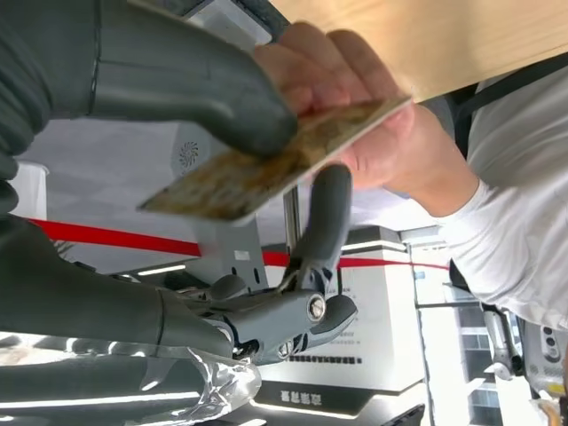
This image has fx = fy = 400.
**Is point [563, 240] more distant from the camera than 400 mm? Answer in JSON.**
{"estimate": true}

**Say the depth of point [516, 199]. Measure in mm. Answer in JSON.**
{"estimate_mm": 640}

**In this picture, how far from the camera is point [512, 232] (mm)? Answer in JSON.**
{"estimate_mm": 639}

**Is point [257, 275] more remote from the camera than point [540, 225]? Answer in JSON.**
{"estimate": true}

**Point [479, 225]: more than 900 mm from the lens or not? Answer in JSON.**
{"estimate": false}

